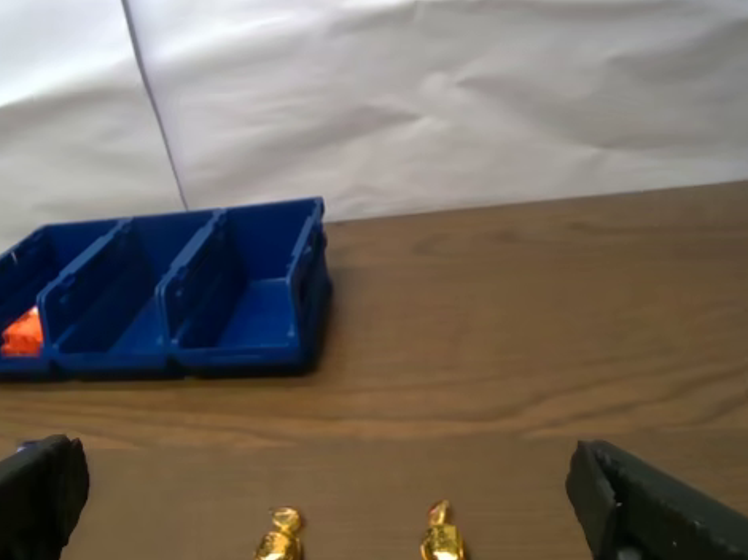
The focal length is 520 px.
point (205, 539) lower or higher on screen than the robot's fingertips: lower
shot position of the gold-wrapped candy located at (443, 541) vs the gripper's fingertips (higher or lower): lower
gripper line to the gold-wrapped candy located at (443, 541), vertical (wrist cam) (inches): down 6
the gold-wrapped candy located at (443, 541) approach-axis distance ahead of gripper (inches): 3
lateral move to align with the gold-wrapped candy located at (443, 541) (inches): right 2
